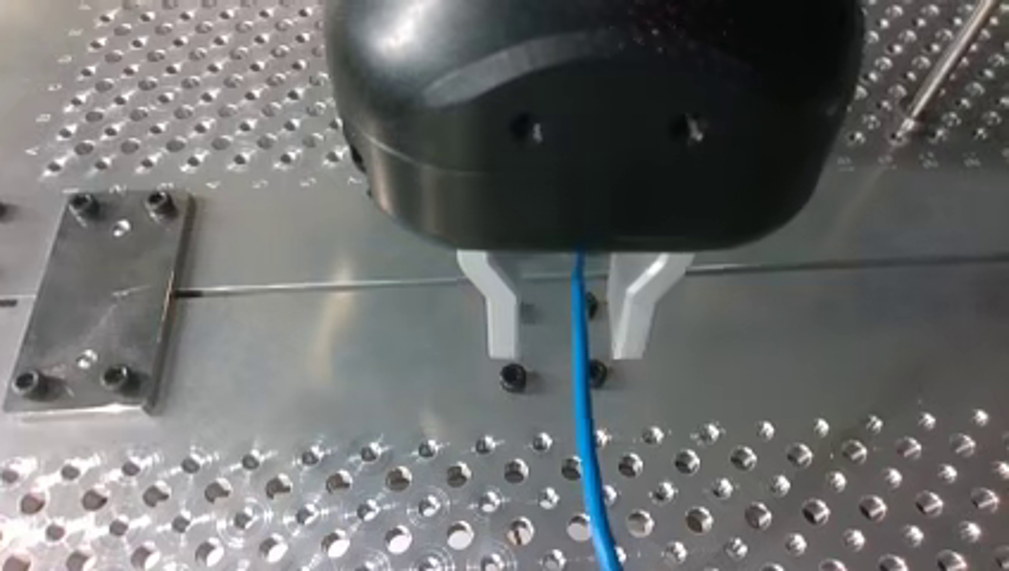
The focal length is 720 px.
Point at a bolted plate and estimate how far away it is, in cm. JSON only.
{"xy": [89, 360], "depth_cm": 26.3}
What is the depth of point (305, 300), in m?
0.284
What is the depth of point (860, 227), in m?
0.310
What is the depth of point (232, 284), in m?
0.287
